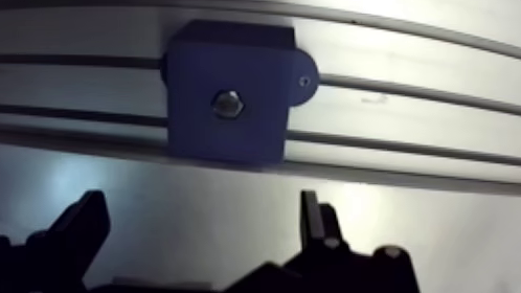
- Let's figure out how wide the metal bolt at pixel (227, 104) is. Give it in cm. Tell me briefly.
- 1.8 centimeters, roughly.
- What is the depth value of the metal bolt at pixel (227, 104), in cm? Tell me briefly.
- 23.1 centimeters or so.
